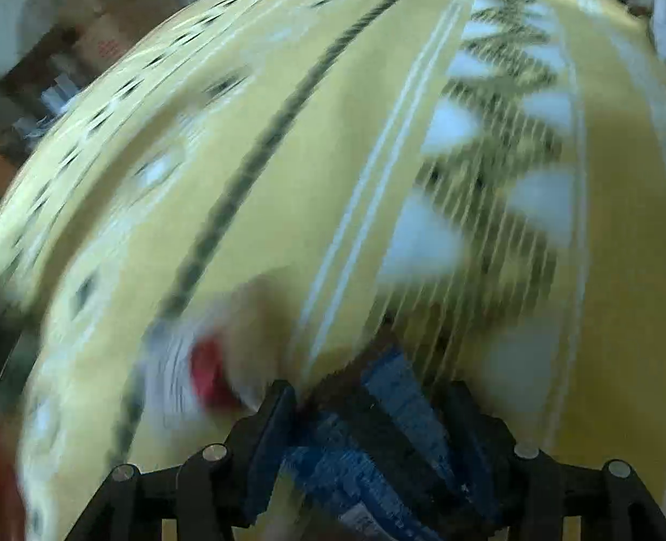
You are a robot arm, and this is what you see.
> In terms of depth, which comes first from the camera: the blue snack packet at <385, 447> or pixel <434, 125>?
The blue snack packet at <385, 447>
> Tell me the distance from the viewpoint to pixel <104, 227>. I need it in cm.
Roughly 21.2 cm
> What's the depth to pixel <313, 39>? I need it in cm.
Roughly 25.8 cm
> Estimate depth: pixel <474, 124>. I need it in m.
Roughly 0.156 m
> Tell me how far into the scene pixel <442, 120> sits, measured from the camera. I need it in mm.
Roughly 164 mm
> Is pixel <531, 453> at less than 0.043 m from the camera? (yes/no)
No
